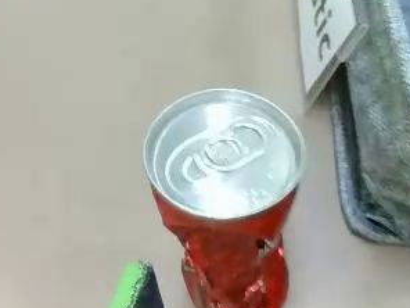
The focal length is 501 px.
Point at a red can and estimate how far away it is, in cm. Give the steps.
Position in the image: (222, 207)
Edge pixels: (157, 202), (286, 219)
Apparent span = sqrt((286 - 157)^2 + (219 - 202)^2) = 130 px
Actual span ≈ 4.1 cm
Depth = focal length * actual span / apparent span = 501 * 4.1 / 130 = 15.8 cm
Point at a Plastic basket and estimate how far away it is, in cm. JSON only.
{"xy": [399, 180], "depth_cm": 20.8}
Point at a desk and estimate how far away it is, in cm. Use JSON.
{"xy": [39, 139], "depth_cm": 31.5}
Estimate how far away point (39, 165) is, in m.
0.306
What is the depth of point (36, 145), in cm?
31.4
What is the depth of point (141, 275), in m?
0.136
